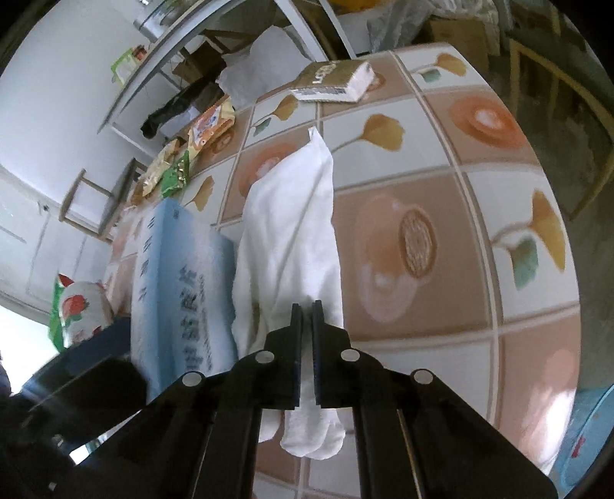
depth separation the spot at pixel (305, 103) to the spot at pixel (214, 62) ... 40 inches
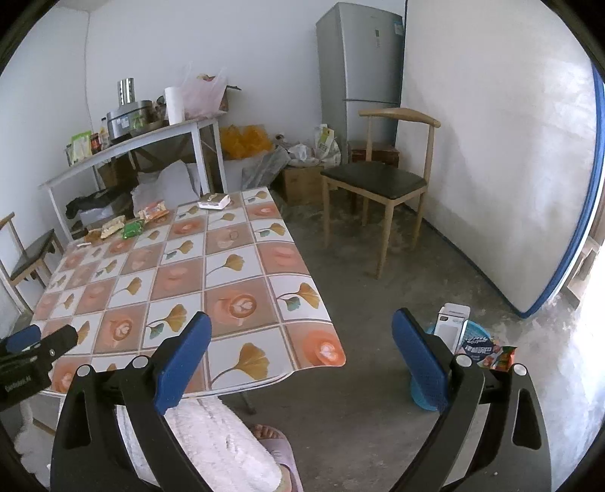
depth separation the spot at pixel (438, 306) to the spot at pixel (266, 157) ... 27 inches
